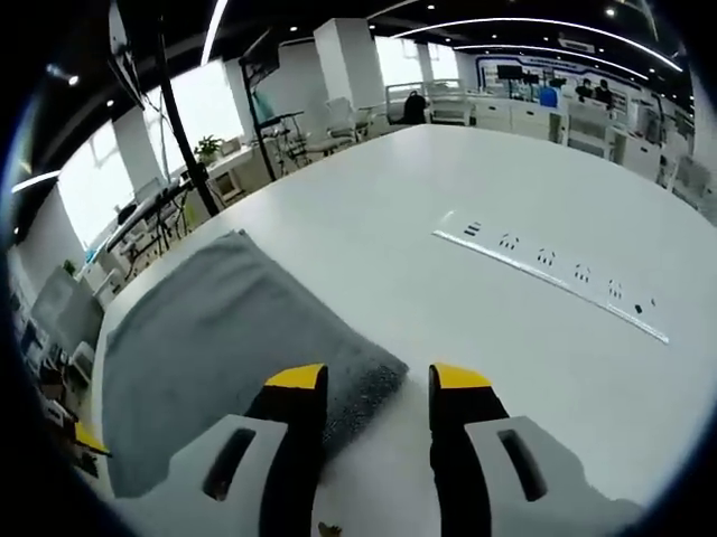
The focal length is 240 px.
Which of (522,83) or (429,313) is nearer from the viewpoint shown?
(429,313)

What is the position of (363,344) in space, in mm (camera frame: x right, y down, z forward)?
(-6, 58, 157)

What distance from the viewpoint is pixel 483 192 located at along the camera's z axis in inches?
11.61

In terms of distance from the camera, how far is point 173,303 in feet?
0.780

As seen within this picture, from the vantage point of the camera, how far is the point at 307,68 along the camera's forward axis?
341.8cm

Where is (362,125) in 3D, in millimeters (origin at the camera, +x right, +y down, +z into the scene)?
(-135, -1994, 3112)

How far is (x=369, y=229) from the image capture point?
10.73 inches

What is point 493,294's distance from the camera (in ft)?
0.551

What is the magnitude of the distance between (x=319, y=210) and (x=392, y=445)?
0.309m

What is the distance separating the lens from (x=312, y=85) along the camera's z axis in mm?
3642

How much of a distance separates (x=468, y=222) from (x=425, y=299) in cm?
12.0

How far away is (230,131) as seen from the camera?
328.3 cm

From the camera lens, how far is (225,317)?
202 millimetres

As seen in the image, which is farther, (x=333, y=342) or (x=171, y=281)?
(x=171, y=281)

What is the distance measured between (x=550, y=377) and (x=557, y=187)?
0.320 meters

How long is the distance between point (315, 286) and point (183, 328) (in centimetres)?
17.2

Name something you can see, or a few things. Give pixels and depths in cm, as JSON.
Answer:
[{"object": "white socket strip", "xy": [549, 274], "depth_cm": 16.7}]

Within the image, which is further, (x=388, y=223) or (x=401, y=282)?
(x=388, y=223)
